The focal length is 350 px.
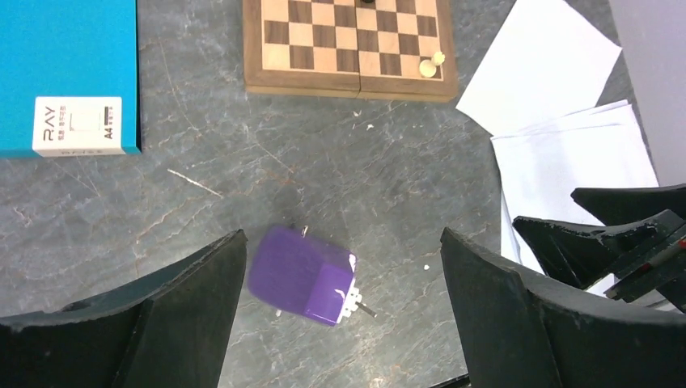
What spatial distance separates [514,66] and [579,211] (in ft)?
0.816

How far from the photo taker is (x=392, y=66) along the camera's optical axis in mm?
464

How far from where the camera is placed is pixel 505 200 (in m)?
0.512

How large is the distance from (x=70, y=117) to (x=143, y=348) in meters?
0.404

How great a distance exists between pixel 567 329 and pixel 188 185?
41.2 cm

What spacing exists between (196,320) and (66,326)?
47mm

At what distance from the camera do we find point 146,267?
38.5 centimetres

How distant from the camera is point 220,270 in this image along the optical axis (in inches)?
4.61

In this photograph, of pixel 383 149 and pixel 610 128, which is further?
pixel 610 128

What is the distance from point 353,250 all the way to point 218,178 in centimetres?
18.7

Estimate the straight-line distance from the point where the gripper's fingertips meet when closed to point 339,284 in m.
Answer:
0.253

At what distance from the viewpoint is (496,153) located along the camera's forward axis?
20.30 inches

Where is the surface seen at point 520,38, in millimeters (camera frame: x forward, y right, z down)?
(557, 275, -252)

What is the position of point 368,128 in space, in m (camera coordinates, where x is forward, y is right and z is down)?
(0.472, 0.026, -0.091)

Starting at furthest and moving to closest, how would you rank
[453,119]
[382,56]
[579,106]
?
[579,106], [453,119], [382,56]

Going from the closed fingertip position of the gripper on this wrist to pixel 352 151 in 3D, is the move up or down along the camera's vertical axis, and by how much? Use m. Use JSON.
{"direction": "up", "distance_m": 0.076}

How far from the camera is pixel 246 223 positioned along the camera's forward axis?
16.44 inches

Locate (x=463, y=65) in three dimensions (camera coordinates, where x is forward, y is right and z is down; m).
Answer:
(0.524, 0.173, -0.195)

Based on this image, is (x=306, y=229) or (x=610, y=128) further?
(x=610, y=128)

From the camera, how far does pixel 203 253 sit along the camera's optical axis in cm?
11.5

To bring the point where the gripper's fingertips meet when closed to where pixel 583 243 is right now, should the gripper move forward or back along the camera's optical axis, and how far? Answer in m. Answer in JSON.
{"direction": "forward", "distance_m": 0.114}

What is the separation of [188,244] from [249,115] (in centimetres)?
17.1

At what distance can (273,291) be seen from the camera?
0.378 m

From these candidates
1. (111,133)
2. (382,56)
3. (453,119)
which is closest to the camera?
(111,133)

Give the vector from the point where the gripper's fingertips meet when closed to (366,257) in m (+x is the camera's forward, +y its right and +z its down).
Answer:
(0.300, 0.024, 0.061)

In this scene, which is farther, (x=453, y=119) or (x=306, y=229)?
(x=453, y=119)

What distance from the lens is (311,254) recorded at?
386 millimetres
